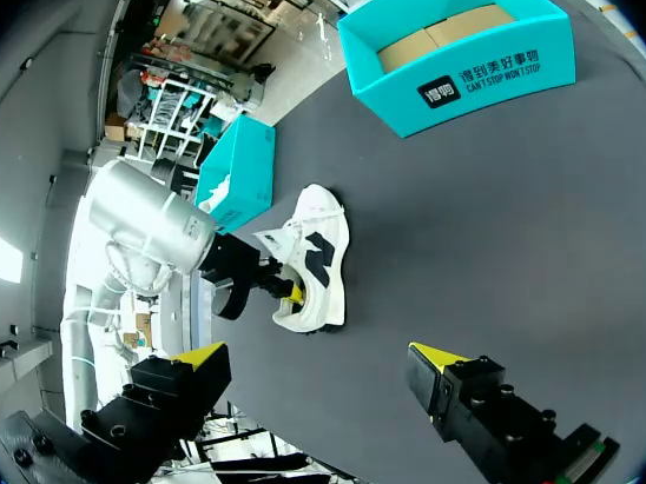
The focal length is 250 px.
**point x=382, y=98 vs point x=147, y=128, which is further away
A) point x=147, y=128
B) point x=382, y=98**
A)

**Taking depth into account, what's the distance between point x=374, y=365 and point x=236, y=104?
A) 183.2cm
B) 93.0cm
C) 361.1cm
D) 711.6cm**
C)

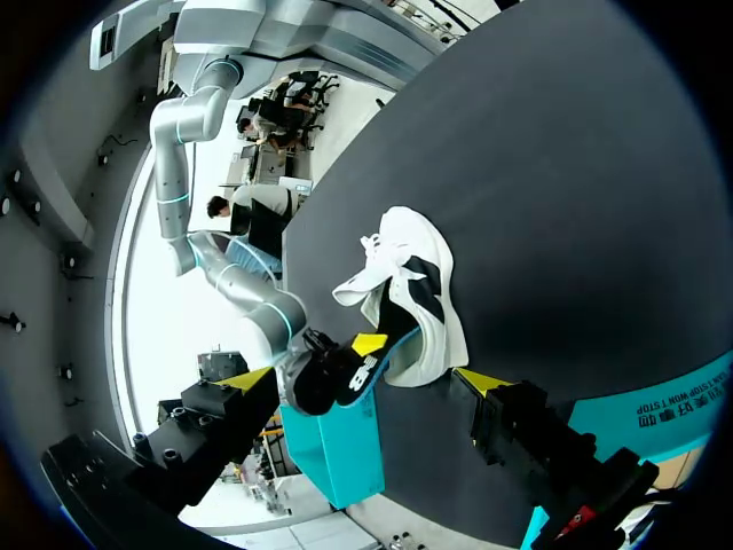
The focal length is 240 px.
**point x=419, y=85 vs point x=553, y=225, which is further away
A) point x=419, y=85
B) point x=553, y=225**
A)

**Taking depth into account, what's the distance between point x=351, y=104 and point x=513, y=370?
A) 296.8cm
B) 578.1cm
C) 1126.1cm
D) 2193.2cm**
A)

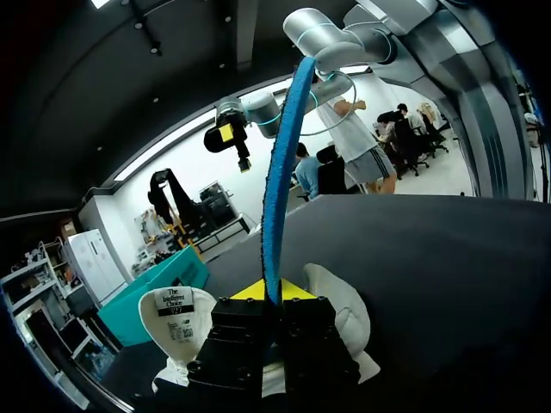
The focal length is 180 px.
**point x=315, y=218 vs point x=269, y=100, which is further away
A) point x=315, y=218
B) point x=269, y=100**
A)

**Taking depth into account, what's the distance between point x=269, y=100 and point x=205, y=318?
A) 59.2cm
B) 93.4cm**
A)

